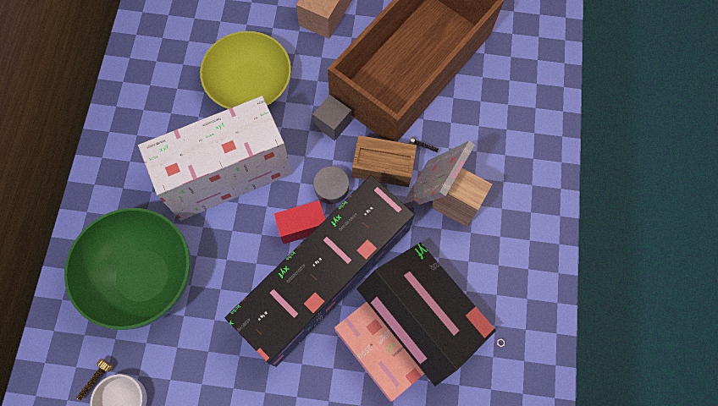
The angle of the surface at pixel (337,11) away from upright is 1 degree.
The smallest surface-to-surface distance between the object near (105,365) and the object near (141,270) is 1.9 inches.
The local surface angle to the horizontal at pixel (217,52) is 58 degrees.
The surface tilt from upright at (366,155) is 88 degrees.
